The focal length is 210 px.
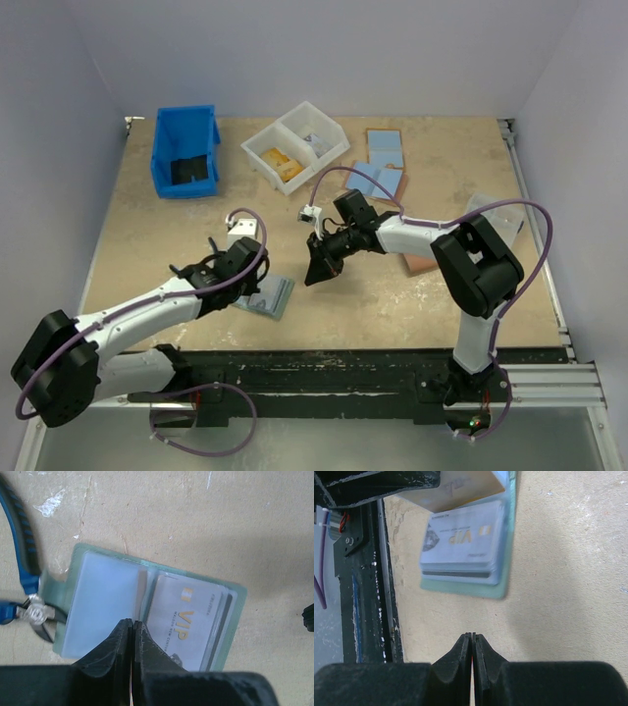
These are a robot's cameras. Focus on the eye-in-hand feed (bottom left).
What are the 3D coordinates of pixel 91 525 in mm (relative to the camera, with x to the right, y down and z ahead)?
(-58, -56, 185)

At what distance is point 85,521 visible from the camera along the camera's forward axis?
0.605 feet

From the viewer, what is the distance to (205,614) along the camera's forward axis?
194 millimetres

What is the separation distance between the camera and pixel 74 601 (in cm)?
18.3

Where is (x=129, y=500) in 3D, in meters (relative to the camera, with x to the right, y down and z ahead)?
(-0.025, -0.078, 0.186)

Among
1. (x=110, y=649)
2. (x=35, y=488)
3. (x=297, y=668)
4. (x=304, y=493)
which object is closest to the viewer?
(x=110, y=649)

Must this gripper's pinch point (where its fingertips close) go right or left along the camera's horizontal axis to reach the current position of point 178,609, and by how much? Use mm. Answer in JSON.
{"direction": "right", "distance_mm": 35}

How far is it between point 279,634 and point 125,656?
0.182 m

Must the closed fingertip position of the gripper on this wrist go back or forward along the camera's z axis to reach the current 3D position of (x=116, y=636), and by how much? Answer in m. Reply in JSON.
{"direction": "back", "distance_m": 0.042}

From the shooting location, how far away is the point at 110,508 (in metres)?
0.185

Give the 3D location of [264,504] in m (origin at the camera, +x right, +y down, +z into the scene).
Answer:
(0.096, -0.076, 0.196)

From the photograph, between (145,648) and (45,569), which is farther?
(45,569)

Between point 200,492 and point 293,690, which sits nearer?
point 200,492

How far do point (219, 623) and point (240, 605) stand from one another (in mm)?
27

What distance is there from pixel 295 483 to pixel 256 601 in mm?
111

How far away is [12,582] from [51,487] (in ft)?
0.301

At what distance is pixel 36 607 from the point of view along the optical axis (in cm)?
17.1

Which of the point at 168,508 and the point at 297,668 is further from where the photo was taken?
the point at 297,668

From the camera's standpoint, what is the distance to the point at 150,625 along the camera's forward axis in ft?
0.624

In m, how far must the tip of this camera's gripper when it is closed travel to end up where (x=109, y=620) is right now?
0.048

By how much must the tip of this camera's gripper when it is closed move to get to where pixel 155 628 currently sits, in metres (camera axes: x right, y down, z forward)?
(0.014, 0.011, 0.043)

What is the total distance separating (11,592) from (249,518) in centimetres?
22.7

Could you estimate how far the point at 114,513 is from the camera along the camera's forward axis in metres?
0.186

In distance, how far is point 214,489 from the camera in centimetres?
19.1

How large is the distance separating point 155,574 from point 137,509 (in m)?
0.060

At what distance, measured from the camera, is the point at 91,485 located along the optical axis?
0.181 metres

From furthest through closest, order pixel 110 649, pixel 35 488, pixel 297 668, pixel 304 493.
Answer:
pixel 297 668, pixel 304 493, pixel 35 488, pixel 110 649
